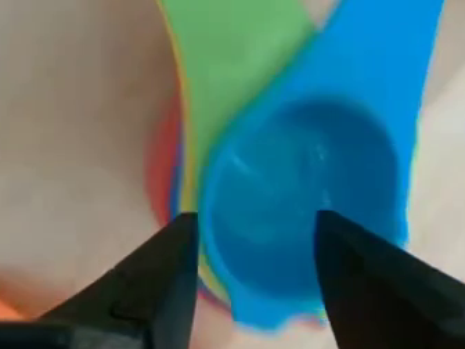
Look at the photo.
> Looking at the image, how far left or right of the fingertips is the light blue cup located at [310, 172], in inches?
right by 0.8 inches
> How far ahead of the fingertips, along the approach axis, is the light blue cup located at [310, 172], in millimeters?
~30 millimeters
